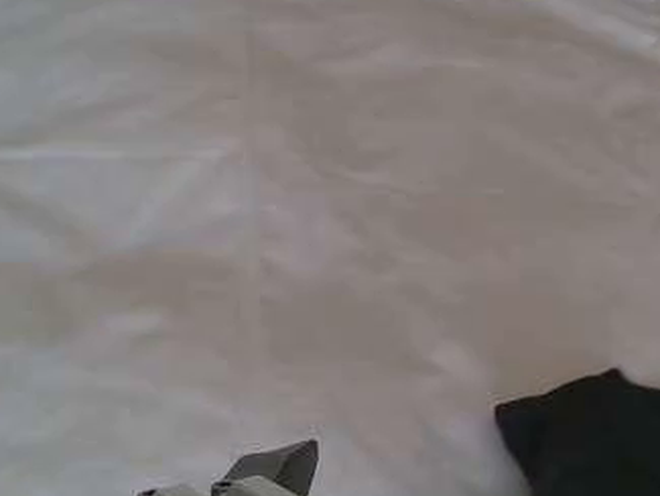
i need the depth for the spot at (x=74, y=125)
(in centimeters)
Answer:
Close to 60.8 cm.
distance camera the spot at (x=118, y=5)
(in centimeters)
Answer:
Close to 80.2 cm.
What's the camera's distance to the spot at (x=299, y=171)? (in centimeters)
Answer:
60.0 cm from the camera.
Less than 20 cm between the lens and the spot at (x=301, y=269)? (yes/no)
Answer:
no
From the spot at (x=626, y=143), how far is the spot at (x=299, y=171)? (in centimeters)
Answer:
It comes to 35.7 cm.
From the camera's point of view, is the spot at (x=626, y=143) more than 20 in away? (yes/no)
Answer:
yes
